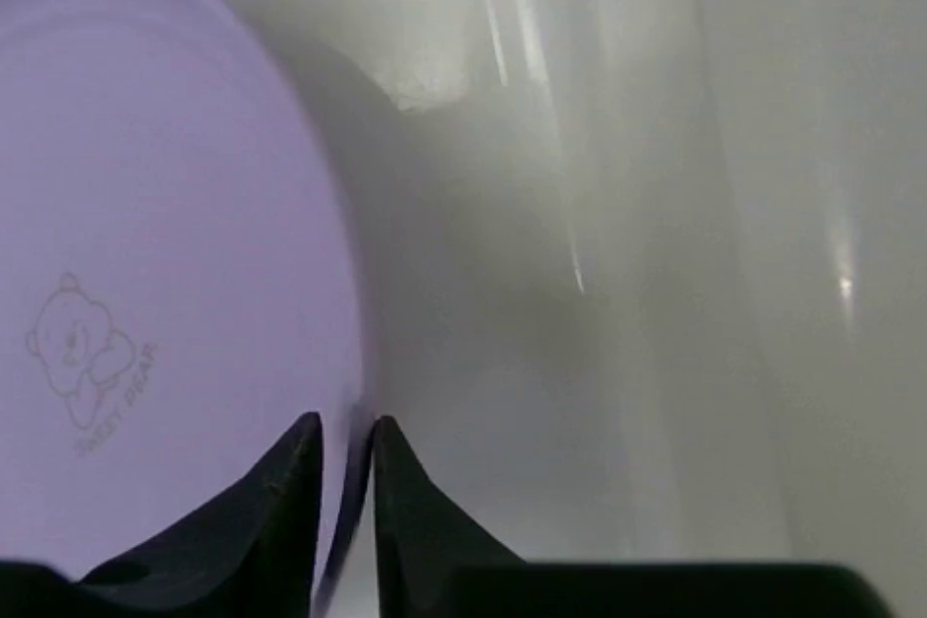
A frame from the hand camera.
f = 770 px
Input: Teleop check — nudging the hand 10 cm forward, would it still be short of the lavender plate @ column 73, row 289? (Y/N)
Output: N
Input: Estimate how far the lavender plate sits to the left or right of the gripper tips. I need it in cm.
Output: left by 7.3 cm
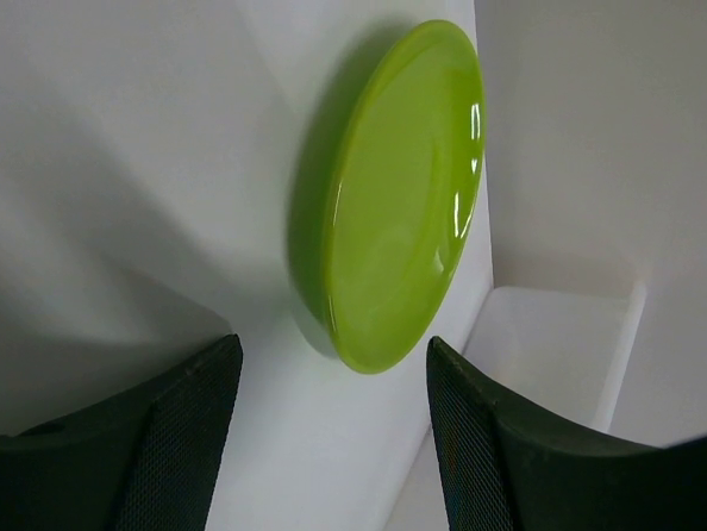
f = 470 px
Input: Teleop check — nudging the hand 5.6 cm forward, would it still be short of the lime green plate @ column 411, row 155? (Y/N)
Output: Y
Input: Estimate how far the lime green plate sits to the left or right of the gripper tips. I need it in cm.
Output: right by 3.3 cm
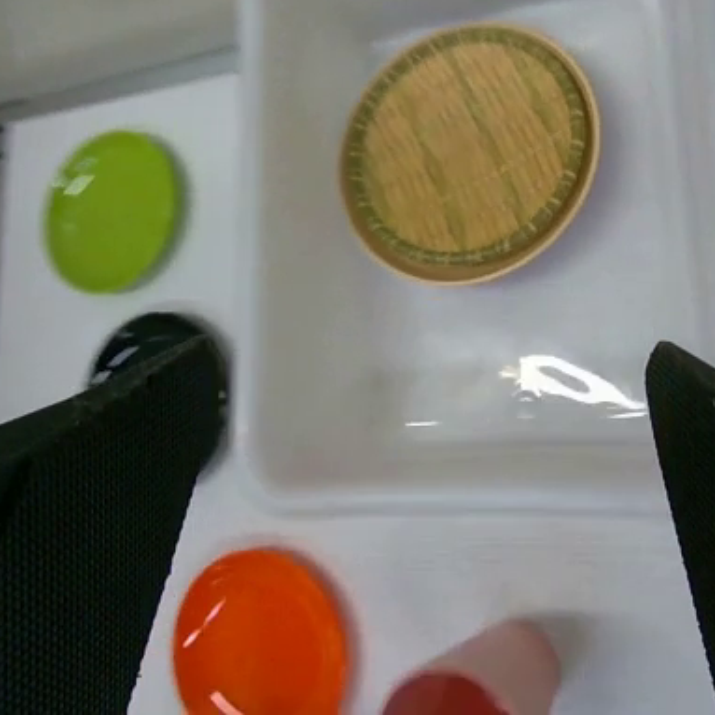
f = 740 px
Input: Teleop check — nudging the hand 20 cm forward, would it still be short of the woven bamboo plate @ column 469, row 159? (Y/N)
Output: Y
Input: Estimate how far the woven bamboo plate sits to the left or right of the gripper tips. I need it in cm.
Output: right by 1.1 cm
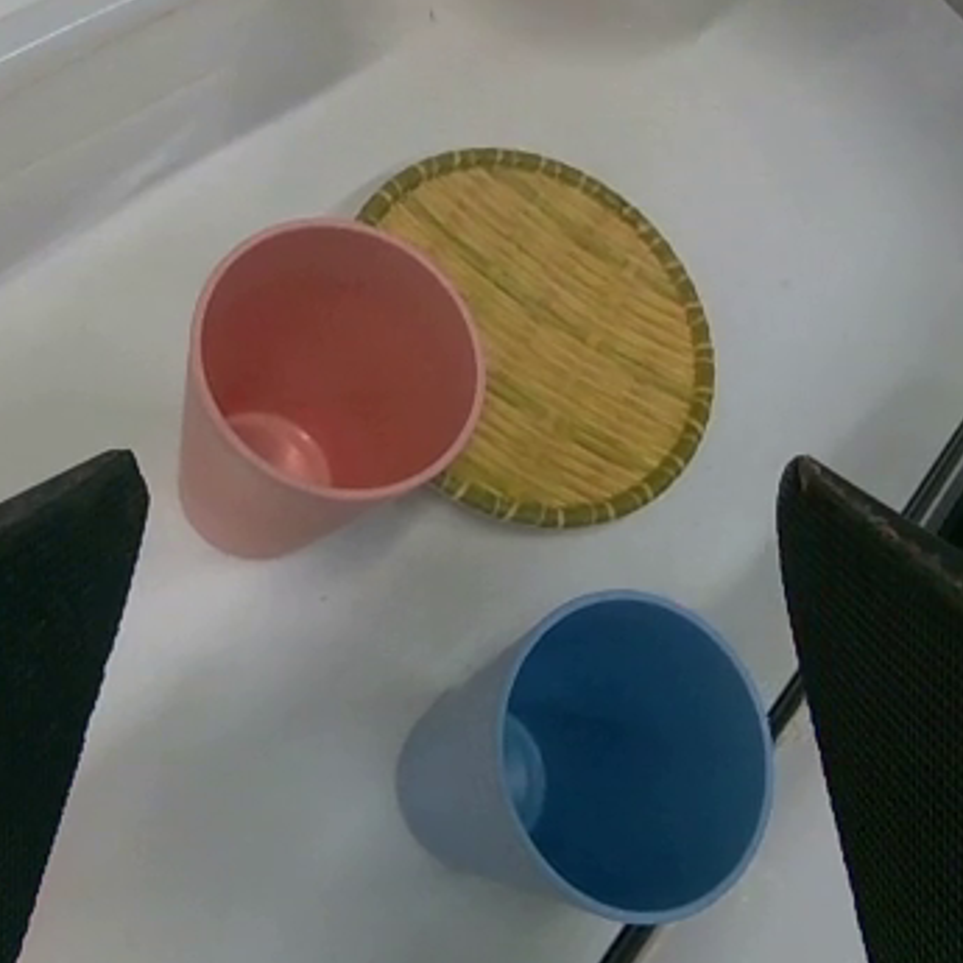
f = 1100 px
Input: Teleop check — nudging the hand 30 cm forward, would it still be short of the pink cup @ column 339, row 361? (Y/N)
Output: N
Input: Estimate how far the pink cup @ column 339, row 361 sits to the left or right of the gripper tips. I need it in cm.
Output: left by 5.0 cm
